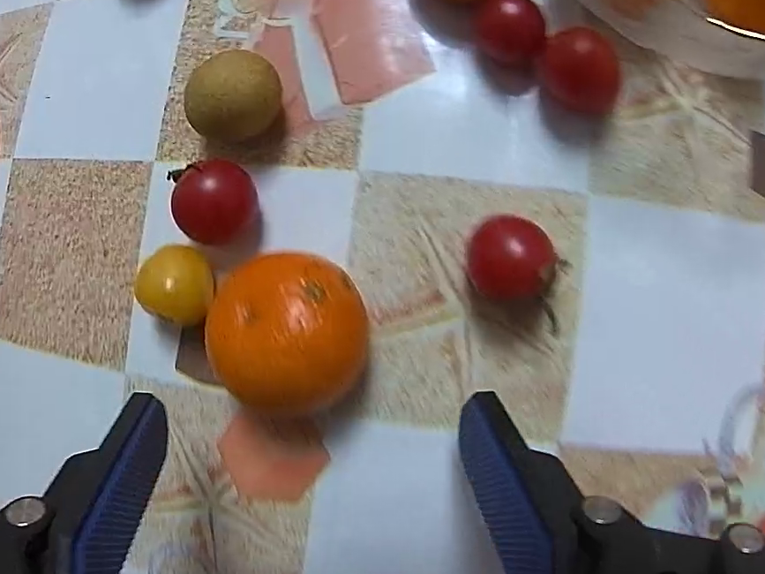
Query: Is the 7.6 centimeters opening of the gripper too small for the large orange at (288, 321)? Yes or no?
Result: No
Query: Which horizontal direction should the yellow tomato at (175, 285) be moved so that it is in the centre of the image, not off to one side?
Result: Right
